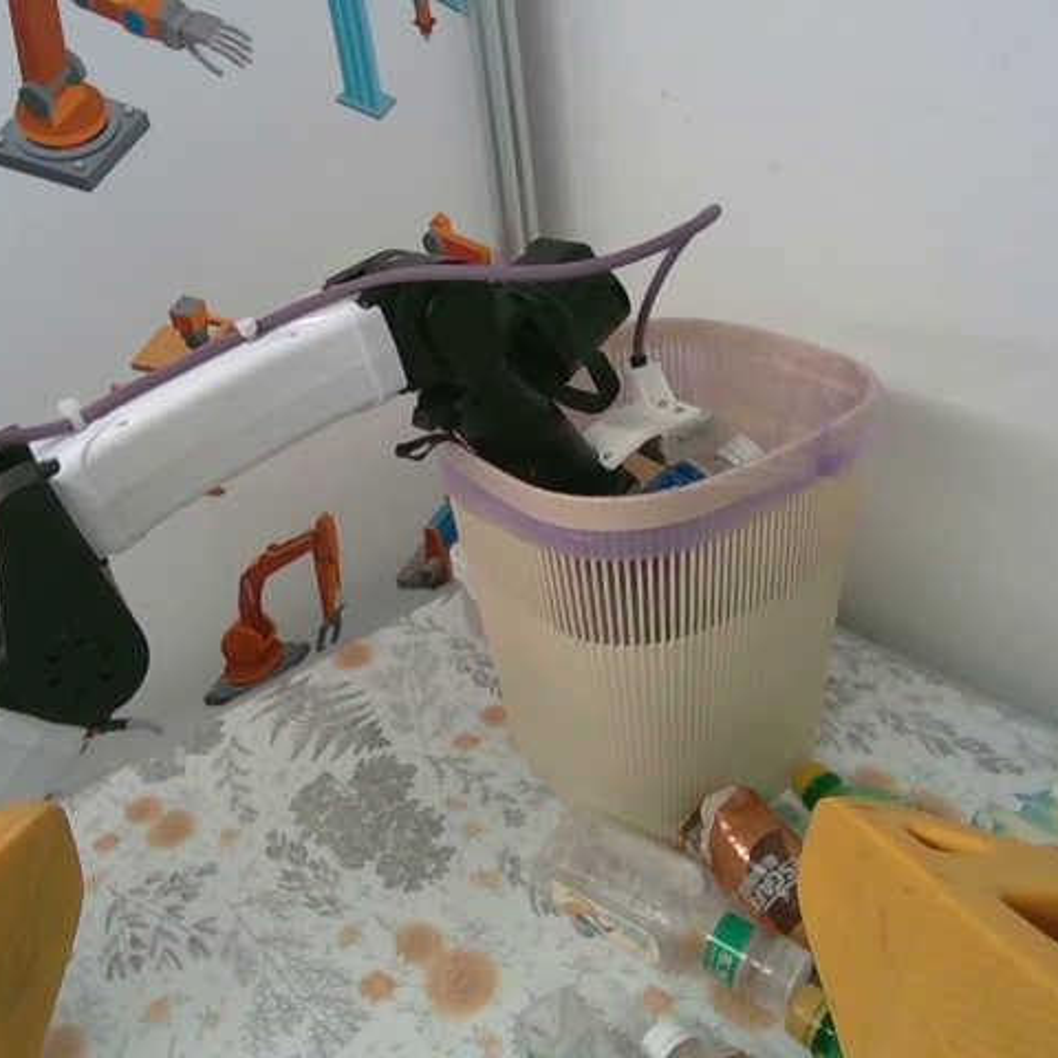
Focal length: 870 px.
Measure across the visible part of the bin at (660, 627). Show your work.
Actual size ≈ 24.3 cm
Edge pixels: (461, 535), (835, 608)
Size in the image = √((835 − 461)² + (608 − 535)²) = 381 px
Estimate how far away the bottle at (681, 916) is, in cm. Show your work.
Actual size ≈ 17.8 cm
Edge pixels: (544, 850), (808, 978)
Size in the image = √((808 − 544)² + (978 − 850)²) = 293 px
Depth = focal length × actual size / size in the image = 870 × 17.8 / 293 = 52.9 cm
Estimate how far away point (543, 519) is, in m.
0.482
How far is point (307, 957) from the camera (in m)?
0.587
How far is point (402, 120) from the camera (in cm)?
81.3
